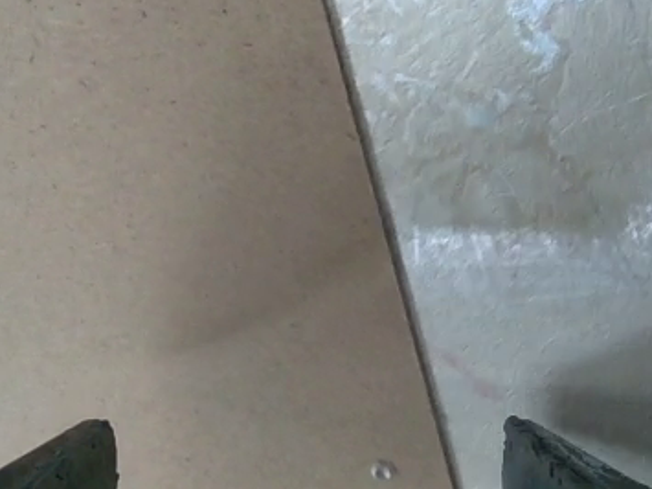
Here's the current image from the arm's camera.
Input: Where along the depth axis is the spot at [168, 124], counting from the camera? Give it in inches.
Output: about 5.8 inches
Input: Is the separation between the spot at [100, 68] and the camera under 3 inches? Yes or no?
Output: no
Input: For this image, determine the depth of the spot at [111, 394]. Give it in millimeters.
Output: about 172 millimeters
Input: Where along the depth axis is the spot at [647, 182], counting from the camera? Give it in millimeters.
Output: about 121 millimeters
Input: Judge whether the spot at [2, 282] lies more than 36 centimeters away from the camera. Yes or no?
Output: no
